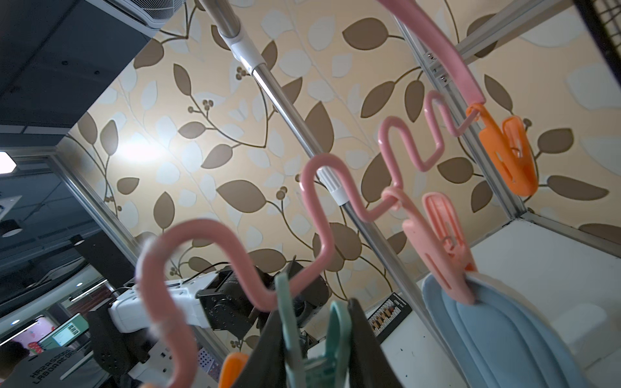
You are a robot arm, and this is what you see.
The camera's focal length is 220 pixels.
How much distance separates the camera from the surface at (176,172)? The depth is 68.6 centimetres.
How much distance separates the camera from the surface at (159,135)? The depth is 66.7 centimetres.
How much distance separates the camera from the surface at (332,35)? The depth is 57.3 centimetres.
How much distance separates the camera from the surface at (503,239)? The depth is 53.1 centimetres.
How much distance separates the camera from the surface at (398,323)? The depth is 52.6 centimetres.
